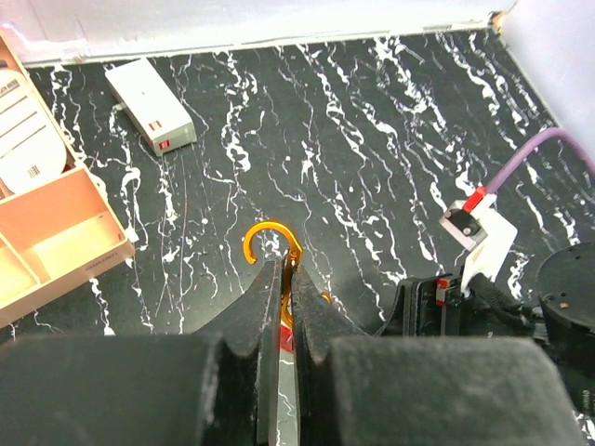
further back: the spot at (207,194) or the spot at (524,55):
The spot at (524,55)
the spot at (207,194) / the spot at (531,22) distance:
67.9cm
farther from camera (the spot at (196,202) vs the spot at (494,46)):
The spot at (494,46)
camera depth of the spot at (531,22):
66.3cm
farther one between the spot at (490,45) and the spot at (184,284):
The spot at (490,45)
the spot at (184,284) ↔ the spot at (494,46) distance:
67.1cm
